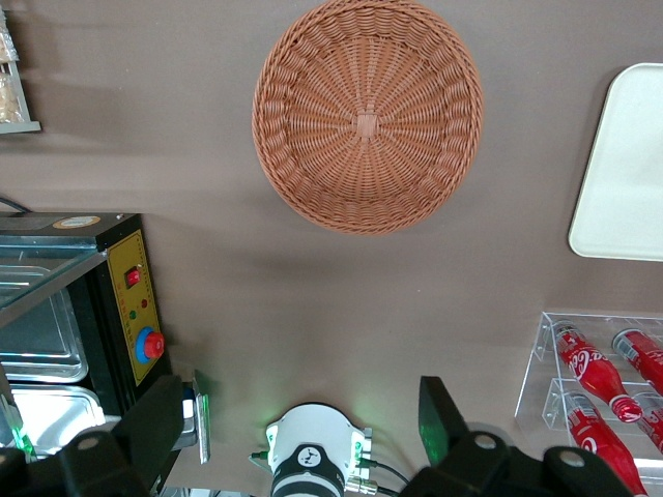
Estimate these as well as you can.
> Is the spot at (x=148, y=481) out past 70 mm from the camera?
Yes.
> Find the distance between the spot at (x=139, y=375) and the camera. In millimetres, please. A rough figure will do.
Around 616 mm.
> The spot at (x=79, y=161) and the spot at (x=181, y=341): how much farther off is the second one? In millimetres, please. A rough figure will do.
Around 106 mm.
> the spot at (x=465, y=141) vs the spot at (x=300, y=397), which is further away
The spot at (x=300, y=397).
